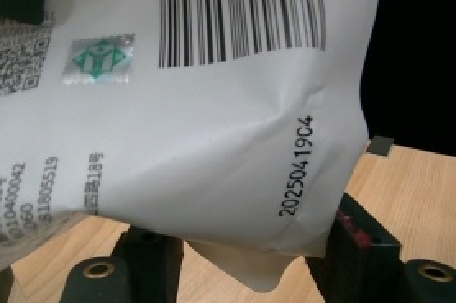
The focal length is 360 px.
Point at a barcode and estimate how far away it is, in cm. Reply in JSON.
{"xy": [218, 28], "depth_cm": 5.8}
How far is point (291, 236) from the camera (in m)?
0.068
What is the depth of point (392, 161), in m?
0.340
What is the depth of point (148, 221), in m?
0.059
